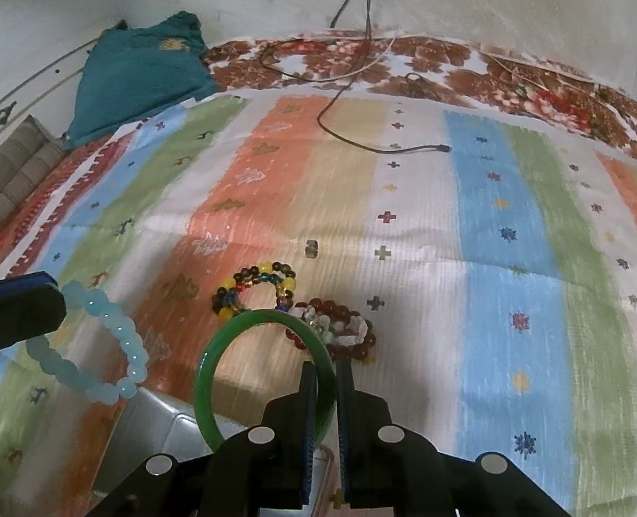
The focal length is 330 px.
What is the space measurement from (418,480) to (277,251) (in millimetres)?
301

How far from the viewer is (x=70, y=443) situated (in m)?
0.203

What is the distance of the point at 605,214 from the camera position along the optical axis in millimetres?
360

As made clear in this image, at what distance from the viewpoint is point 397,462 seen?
0.217ft

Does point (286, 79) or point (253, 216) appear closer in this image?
point (253, 216)

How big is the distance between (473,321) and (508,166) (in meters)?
0.299

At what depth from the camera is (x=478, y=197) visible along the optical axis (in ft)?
1.252

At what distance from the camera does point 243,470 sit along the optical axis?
62 mm

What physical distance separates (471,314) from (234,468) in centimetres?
26.4

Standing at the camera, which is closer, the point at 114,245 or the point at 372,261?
the point at 372,261

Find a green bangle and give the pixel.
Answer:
(219, 347)

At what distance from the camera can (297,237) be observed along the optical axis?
35.7cm

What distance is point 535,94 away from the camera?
1.957 ft

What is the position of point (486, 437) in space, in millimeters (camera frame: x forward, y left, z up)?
(200, -128, -134)

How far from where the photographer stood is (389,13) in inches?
28.58

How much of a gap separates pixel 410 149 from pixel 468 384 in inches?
13.57

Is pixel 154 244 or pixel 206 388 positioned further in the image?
pixel 154 244

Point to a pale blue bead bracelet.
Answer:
(90, 340)

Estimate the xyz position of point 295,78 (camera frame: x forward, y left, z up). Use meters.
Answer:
(0.691, 0.057, 0.424)
